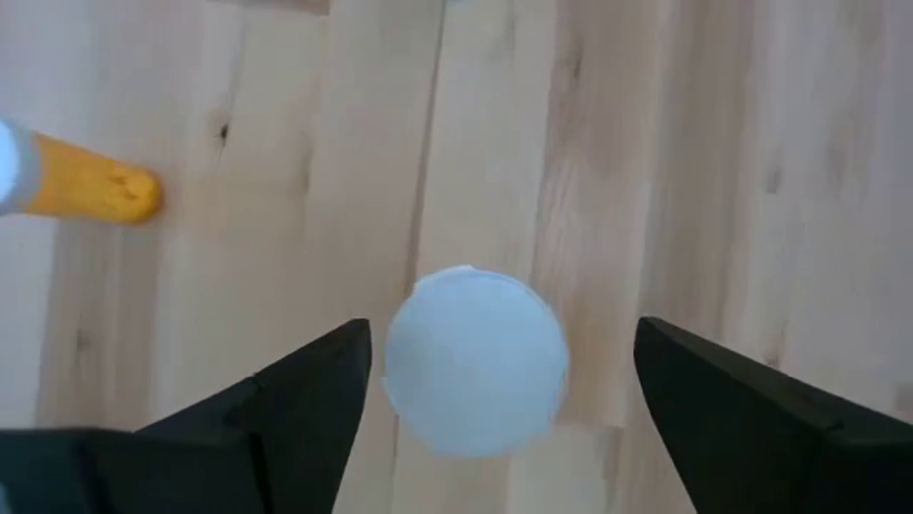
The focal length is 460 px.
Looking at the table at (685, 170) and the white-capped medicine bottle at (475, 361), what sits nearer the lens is the white-capped medicine bottle.
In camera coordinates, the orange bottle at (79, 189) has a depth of 13 cm.
